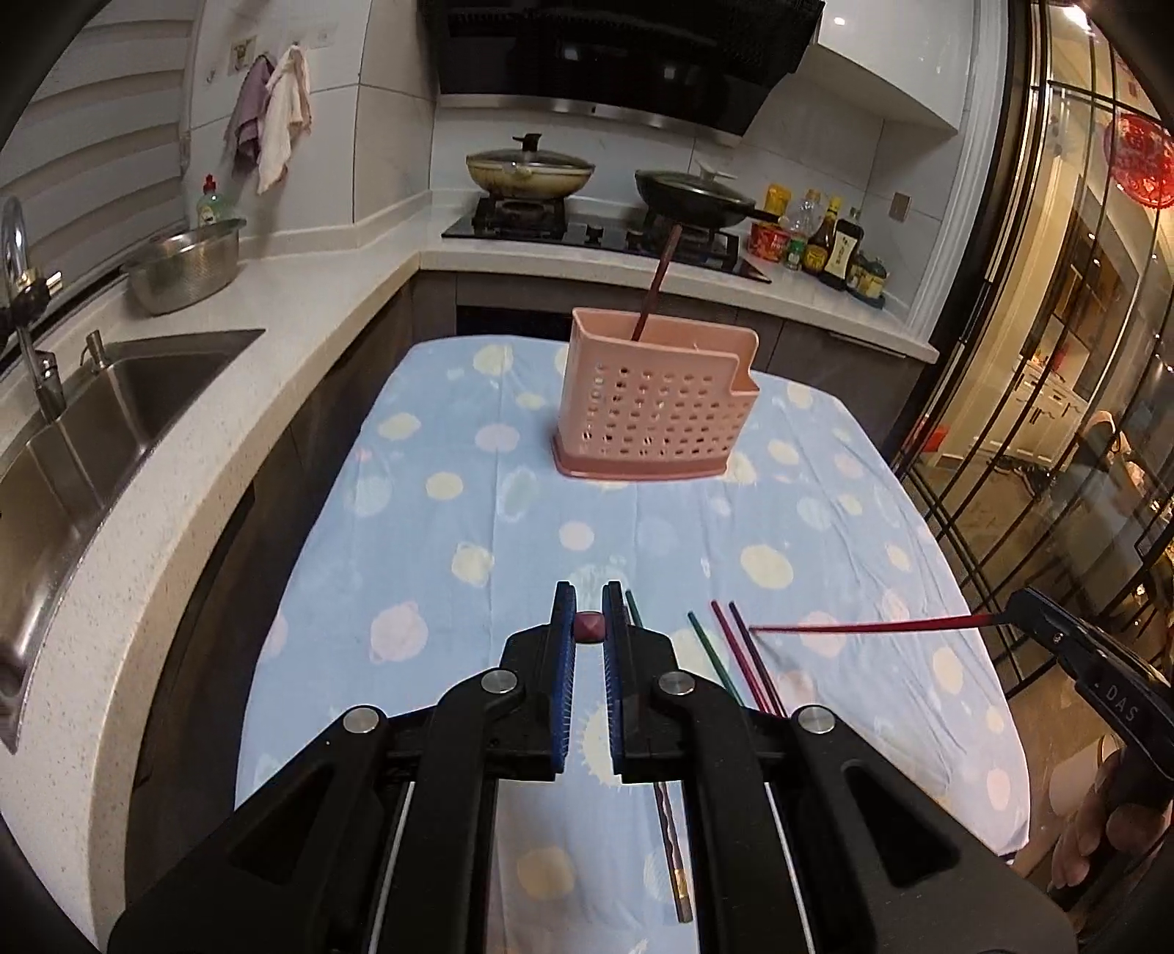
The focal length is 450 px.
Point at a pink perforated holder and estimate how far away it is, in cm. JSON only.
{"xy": [662, 405], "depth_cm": 38.8}
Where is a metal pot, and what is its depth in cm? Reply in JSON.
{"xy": [532, 173], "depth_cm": 82.6}
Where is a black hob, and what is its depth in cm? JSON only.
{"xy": [507, 220], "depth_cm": 94.0}
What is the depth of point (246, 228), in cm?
64.9
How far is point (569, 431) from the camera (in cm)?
40.4
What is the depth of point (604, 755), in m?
0.246
